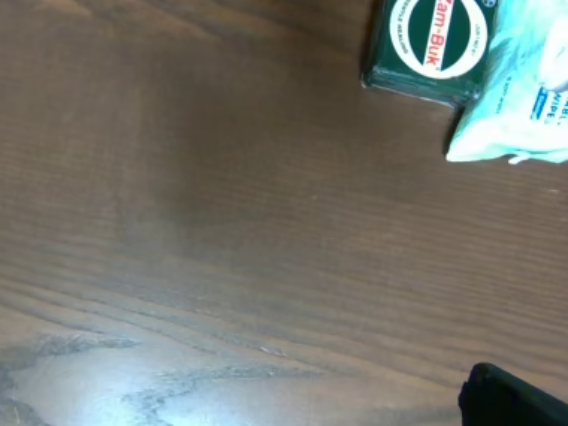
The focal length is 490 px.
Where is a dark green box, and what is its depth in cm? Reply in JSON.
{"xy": [425, 63], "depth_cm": 26.5}
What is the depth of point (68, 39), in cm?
28.7
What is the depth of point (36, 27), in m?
0.29
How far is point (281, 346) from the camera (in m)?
0.28
